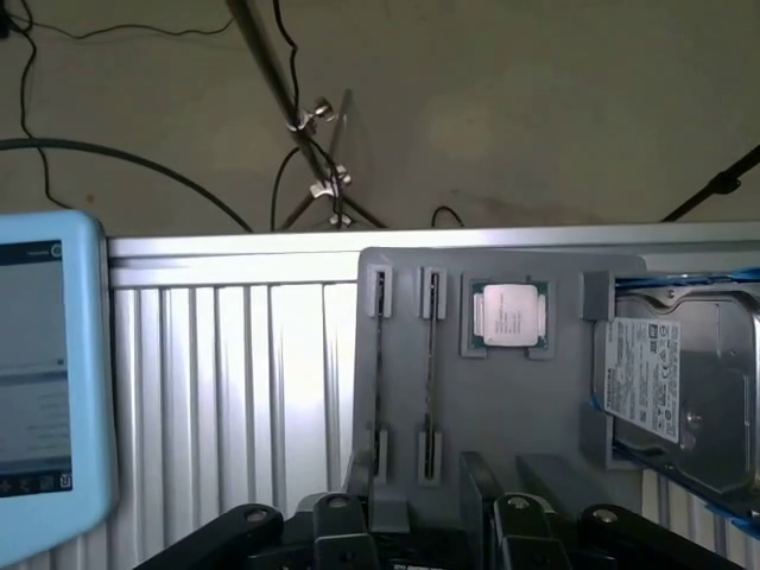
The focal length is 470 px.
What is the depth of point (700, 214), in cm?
118.2
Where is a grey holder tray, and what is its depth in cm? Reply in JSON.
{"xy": [499, 392], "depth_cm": 32.9}
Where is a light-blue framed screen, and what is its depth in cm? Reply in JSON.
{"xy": [48, 380], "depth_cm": 30.2}
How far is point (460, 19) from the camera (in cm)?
122.1
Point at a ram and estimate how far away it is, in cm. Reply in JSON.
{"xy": [431, 375], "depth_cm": 32.1}
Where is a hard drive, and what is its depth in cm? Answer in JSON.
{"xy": [665, 380], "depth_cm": 24.4}
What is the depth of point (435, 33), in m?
1.218
